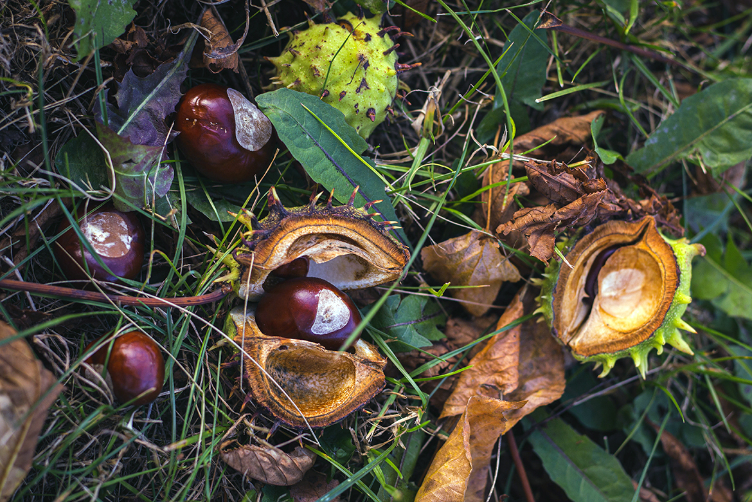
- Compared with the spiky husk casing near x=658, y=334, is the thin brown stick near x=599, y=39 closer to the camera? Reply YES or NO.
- NO
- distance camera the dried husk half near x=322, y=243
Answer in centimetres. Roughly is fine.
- 15 centimetres
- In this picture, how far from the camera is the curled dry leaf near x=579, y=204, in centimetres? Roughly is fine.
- 16 centimetres
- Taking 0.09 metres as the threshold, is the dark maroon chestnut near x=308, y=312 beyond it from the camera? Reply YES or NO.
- YES
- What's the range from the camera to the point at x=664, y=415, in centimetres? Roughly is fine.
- 22 centimetres
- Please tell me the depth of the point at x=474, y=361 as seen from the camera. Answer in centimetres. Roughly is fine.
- 18 centimetres
